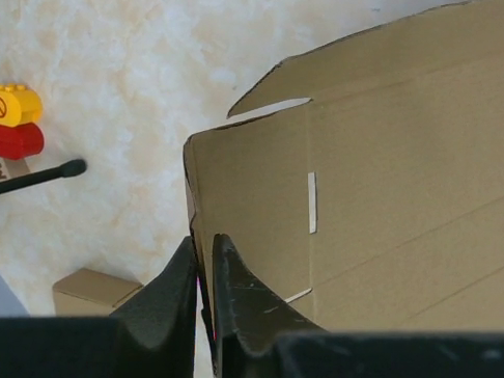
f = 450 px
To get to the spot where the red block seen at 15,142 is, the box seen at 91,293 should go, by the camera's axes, 8.8 centimeters left, 16.8 centimeters up and 0.3 centimeters forward.
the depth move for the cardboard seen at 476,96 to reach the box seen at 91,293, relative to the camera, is farther
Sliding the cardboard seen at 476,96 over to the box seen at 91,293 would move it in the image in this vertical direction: down.
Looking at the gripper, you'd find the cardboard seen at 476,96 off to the right in this shot.
